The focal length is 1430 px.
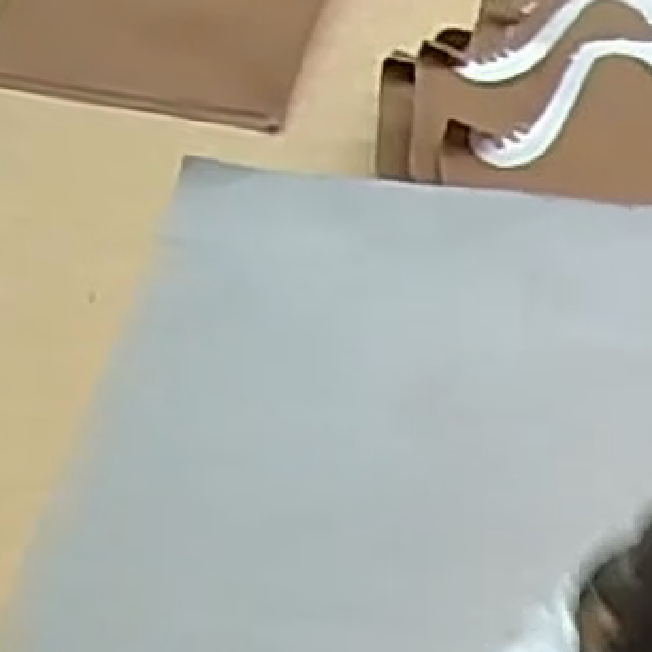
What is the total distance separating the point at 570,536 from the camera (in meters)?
0.298

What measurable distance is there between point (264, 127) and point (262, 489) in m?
0.287

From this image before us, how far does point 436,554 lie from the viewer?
0.297 metres

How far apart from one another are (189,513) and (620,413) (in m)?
0.098

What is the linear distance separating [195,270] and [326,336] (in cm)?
4.1

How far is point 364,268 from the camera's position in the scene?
1.146 ft

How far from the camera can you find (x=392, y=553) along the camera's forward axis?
0.981 ft

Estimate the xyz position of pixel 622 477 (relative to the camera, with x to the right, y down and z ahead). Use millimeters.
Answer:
(64, 33, 307)

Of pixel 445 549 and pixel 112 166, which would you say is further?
pixel 112 166

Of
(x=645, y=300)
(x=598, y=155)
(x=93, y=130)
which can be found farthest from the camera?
(x=93, y=130)

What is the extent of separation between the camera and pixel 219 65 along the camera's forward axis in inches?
23.78

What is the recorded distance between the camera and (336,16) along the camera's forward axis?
2.055 ft

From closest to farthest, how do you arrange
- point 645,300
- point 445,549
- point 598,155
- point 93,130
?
1. point 445,549
2. point 645,300
3. point 598,155
4. point 93,130

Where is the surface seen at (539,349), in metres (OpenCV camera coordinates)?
(0.049, 0.005, 0.328)

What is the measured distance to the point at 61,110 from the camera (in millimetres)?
591

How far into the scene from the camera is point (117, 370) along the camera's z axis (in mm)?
342

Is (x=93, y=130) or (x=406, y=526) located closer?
(x=406, y=526)

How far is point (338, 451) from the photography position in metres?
0.317

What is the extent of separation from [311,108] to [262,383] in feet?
0.895

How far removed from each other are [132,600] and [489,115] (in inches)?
10.74

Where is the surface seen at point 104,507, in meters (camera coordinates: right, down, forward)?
(-0.048, 0.039, 0.315)

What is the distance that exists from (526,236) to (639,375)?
0.152ft

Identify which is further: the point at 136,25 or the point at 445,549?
the point at 136,25
